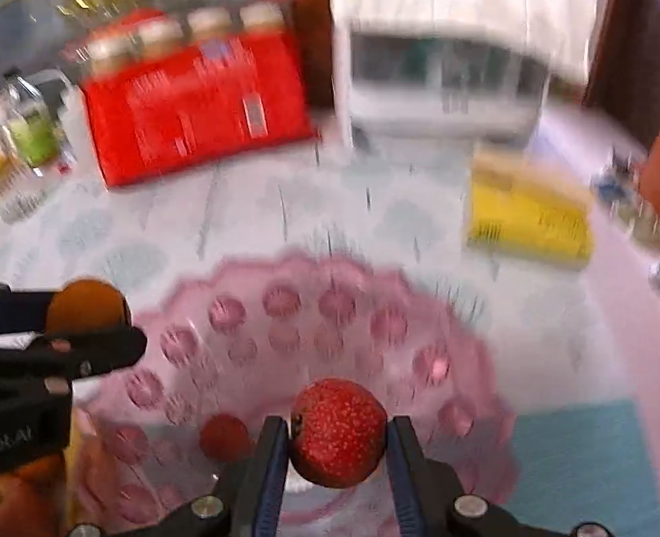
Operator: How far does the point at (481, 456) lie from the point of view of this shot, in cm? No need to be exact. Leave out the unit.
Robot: 22
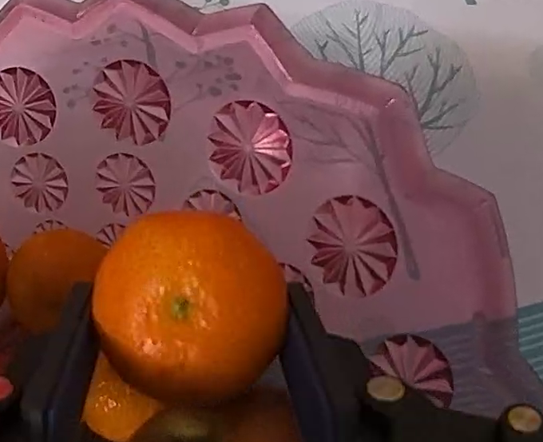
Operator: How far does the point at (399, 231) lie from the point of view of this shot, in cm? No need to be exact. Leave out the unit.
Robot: 13
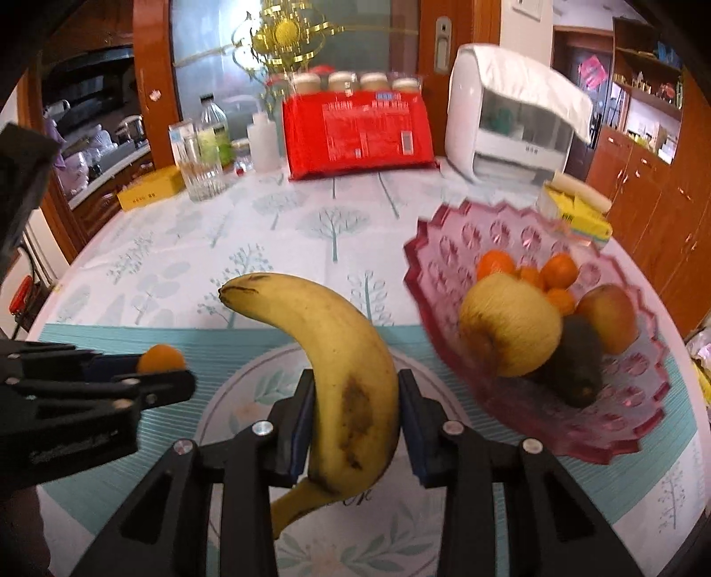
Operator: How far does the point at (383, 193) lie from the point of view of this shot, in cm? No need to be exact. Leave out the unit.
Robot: 41
